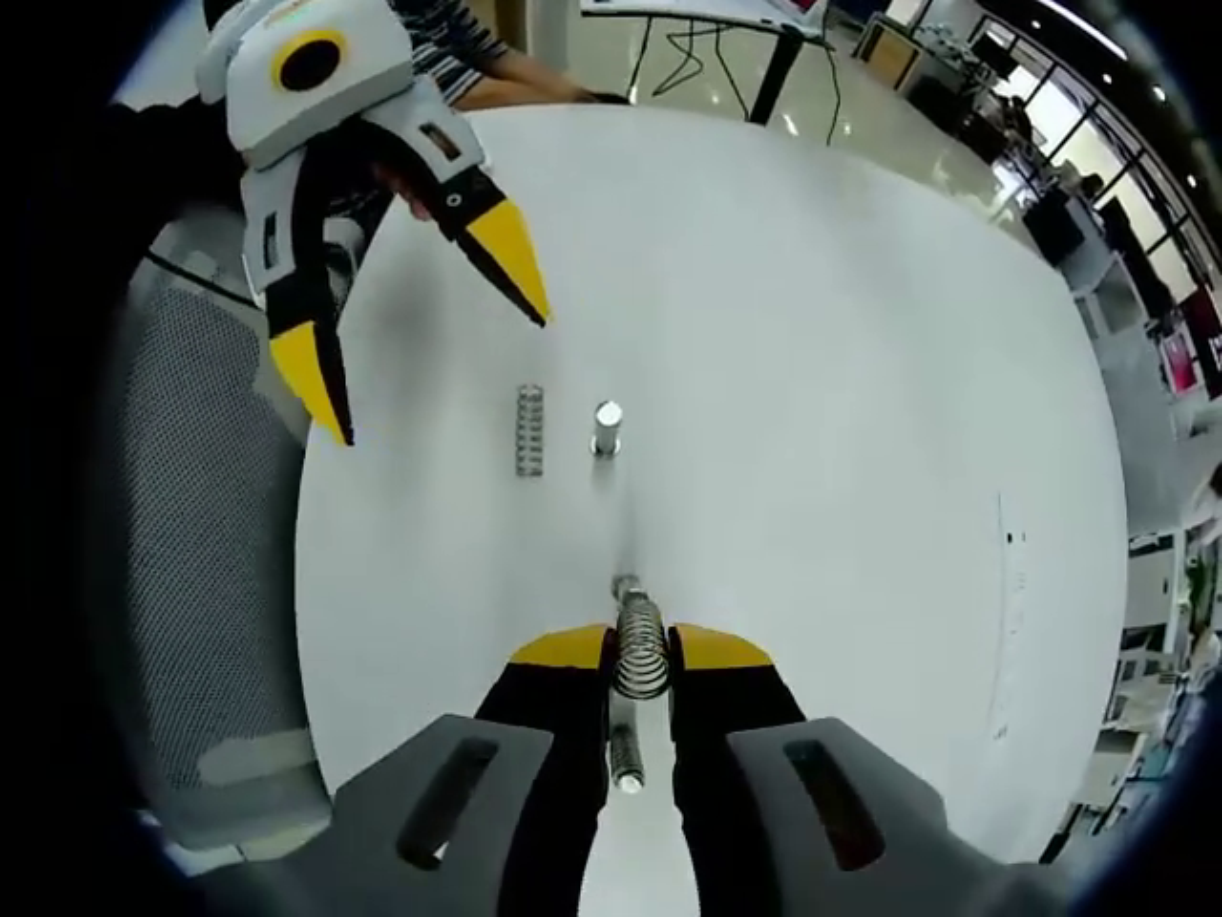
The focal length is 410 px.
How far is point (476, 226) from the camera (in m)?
0.122
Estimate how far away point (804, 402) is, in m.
0.253
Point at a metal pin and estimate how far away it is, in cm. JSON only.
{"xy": [608, 415], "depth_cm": 17.7}
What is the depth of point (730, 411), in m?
0.246
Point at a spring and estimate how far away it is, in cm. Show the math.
Position in the image: (527, 434)
Endpoints: (529, 384), (529, 476)
Size in the image = 476 - 384 = 92 px
Physical size ~ 5.5 cm
Depth = focal length * physical size / size in the image = 410 * 5.5 / 92 = 24.5 cm
